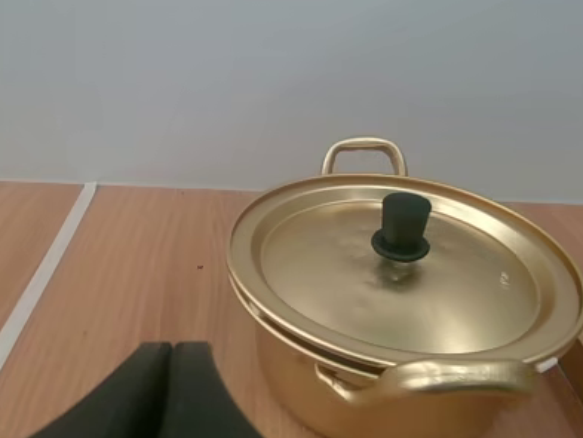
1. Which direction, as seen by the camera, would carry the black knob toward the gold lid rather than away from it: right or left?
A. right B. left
A
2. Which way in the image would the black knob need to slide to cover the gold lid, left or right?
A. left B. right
B
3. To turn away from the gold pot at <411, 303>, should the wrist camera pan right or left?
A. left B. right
A
